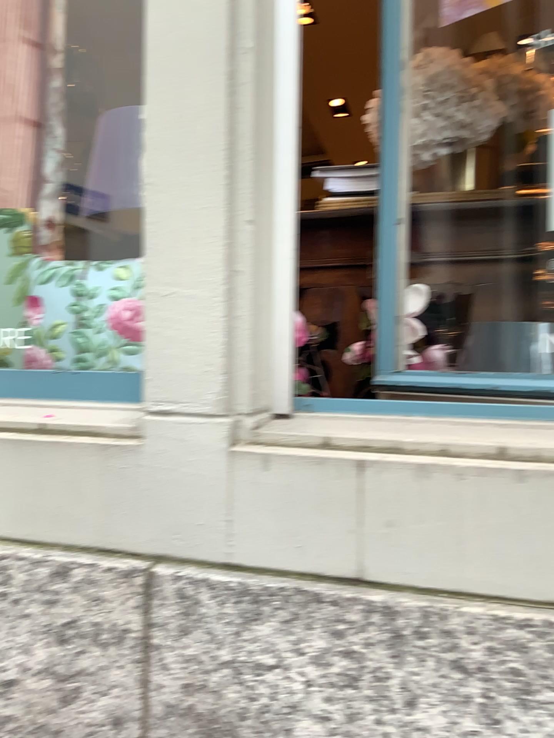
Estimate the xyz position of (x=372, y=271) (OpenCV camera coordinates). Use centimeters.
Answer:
(22, -21, 143)

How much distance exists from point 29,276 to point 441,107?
95 cm

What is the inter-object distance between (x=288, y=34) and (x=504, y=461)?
601 millimetres

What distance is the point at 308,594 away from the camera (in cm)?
69

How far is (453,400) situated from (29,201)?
97cm

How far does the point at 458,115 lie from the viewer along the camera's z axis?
1361mm

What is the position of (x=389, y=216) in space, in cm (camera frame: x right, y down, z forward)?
(24, -31, 131)

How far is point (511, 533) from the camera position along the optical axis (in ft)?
2.11

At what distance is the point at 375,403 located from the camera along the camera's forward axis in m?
0.85

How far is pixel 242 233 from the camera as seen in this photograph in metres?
0.78

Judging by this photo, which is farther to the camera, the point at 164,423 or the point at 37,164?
the point at 37,164

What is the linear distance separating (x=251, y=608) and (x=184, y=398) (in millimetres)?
269

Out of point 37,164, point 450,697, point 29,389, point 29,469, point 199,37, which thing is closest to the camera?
point 450,697

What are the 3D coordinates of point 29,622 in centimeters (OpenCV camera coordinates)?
(-31, 33, 78)

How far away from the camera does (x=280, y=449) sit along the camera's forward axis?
0.71m

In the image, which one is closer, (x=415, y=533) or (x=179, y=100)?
(x=415, y=533)

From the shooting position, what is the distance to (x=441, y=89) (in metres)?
1.35

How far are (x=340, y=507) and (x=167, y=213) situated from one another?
0.41 metres

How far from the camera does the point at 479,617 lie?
63 centimetres

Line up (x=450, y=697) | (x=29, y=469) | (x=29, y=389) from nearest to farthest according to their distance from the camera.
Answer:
1. (x=450, y=697)
2. (x=29, y=469)
3. (x=29, y=389)

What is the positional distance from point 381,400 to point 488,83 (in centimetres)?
91

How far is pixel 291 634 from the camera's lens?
27.0 inches

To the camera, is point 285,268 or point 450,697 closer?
point 450,697
